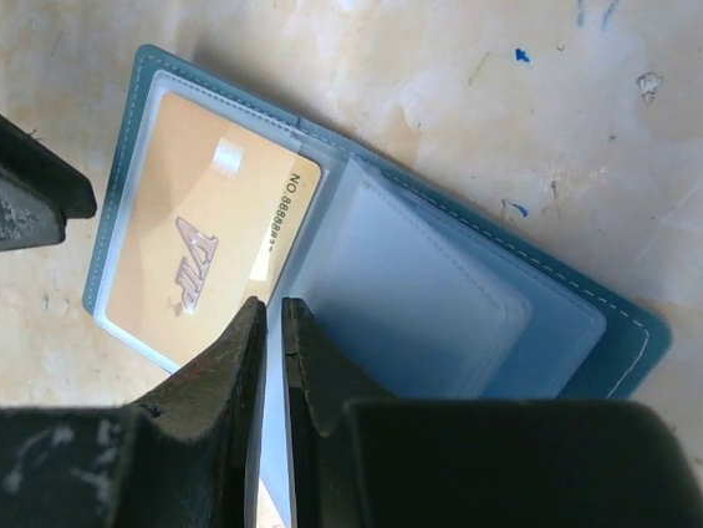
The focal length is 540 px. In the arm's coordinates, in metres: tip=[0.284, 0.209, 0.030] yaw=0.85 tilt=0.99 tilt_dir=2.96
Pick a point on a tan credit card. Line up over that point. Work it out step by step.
Tan credit card: at (225, 191)
Going straight down, the gripper lands at: (313, 297)
Offset right in the image: about -0.021 m
Offset up in the image: about 0.033 m
Image right, in the arm's axes = (cos(yaw), sin(yaw)) = (cos(0.85), sin(0.85)) = (0.660, 0.751)
Image up, in the arm's axes = (-sin(yaw), cos(yaw)) = (-0.751, 0.660)
Move = offset right * image right + offset up * image up = -0.021 * (0.660, 0.751) + 0.033 * (-0.751, 0.660) = (-0.039, 0.006) m
Goal = tip + move = (0.284, 0.209) + (-0.039, 0.006) = (0.245, 0.215) m
Length of the move = sqrt((-0.039)^2 + 0.006^2) = 0.039 m
Lined up before moving (within 0.02 m)? 0.039 >= 0.02, so no
